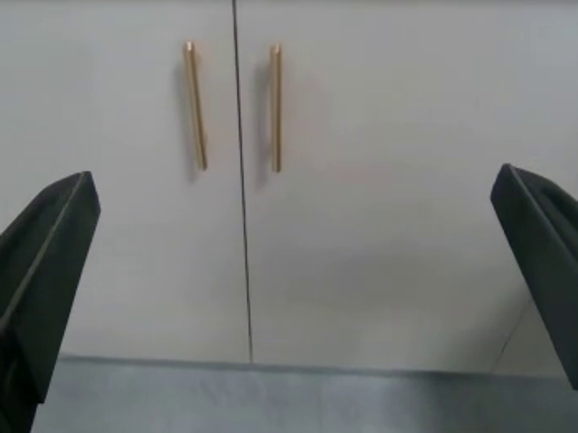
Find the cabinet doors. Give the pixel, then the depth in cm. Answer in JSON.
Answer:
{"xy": [236, 153], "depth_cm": 61.1}

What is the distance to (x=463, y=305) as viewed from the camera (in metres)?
0.823

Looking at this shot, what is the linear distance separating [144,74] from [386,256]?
0.399m

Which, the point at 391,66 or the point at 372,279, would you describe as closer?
the point at 391,66

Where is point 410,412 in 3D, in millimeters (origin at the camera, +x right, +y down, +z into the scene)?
(229, 367, 1013)

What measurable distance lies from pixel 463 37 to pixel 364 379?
0.737m

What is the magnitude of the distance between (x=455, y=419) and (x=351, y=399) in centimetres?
19.2

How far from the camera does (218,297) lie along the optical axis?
812 mm

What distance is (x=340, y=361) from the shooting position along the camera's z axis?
3.108ft

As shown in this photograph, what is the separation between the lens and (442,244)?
0.722 metres

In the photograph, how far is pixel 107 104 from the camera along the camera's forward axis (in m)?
0.562

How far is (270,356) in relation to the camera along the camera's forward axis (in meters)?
0.941

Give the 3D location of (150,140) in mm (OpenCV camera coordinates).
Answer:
(-156, -87, 597)

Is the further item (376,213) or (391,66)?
(376,213)

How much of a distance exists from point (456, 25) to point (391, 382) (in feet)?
2.461

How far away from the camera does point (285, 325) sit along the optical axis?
34.16 inches

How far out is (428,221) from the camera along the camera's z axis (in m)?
0.691

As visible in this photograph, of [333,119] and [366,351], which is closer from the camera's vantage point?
[333,119]
